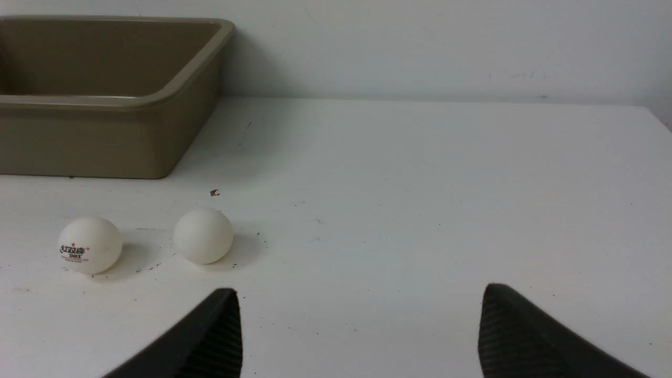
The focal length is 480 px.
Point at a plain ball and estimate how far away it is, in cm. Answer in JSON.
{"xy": [202, 235], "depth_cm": 33.1}
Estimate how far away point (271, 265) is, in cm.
35.1
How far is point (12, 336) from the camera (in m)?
0.301
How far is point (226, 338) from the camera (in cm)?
10.2
